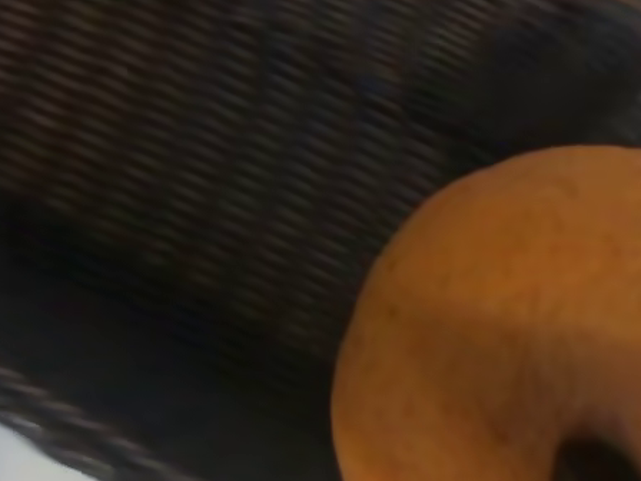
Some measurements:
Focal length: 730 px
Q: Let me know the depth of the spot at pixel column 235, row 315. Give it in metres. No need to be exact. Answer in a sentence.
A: In camera coordinates, the spot at pixel column 235, row 315 has a depth of 0.29 m.
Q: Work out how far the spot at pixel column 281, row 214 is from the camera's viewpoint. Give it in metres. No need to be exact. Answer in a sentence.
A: The z-distance from the camera to the spot at pixel column 281, row 214 is 0.30 m.
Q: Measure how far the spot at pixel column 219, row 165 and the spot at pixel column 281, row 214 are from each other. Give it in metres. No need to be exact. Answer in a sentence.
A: The real-world distance between the spot at pixel column 219, row 165 and the spot at pixel column 281, row 214 is approximately 0.03 m.
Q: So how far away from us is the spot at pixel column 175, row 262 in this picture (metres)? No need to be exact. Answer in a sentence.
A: In this image, the depth of the spot at pixel column 175, row 262 is roughly 0.29 m.
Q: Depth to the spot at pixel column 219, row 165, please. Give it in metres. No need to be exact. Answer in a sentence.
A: Along the camera's viewing axis, the spot at pixel column 219, row 165 is 0.30 m out.
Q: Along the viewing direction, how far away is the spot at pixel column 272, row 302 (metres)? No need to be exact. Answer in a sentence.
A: In camera coordinates, the spot at pixel column 272, row 302 has a depth of 0.29 m.
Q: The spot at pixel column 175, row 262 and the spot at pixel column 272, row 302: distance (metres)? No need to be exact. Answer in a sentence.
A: The segment joining the spot at pixel column 175, row 262 and the spot at pixel column 272, row 302 has a length of 0.04 m.
